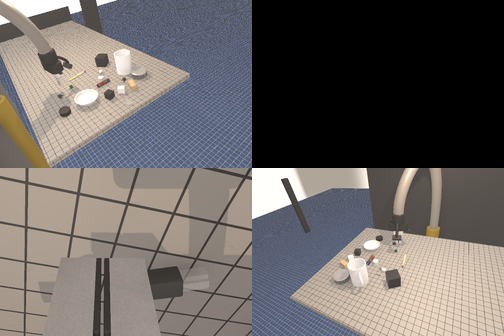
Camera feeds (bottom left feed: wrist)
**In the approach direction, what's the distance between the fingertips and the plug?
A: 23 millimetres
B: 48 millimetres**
A

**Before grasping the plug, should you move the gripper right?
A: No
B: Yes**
B

